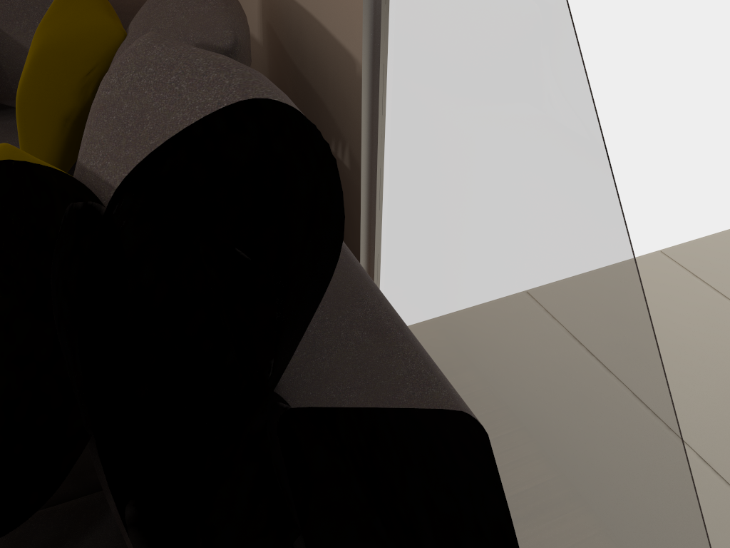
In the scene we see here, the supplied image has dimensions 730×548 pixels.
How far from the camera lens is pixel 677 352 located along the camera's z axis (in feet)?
6.72

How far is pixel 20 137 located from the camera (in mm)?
1661

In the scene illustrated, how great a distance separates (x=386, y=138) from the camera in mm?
1513

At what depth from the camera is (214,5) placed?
1363 mm

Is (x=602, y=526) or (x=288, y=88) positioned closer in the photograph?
(x=602, y=526)

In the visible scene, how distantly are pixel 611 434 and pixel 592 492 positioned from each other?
15cm

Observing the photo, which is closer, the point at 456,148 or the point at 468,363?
the point at 456,148

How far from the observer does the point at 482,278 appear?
126cm

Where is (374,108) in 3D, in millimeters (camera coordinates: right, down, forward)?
(23, -395, 1508)

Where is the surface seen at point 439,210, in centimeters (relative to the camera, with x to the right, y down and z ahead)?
(16, -13, 135)

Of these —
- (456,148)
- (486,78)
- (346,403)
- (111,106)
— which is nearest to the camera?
(346,403)

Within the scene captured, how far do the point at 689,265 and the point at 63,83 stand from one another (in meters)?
2.22

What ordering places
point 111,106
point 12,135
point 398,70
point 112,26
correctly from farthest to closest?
point 12,135 → point 112,26 → point 398,70 → point 111,106

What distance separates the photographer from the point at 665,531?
942 mm

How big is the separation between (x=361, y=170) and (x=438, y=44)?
47 centimetres

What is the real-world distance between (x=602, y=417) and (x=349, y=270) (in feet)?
1.58

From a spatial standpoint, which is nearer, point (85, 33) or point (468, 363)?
point (468, 363)

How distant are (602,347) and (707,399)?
1.16m

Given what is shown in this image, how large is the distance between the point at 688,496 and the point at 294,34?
152 centimetres

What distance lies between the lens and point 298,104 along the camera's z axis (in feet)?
6.38

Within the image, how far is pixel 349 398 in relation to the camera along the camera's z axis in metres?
0.88

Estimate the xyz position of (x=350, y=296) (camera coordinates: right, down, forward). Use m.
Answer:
(-0.02, 0.04, 1.06)

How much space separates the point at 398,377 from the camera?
0.91 metres
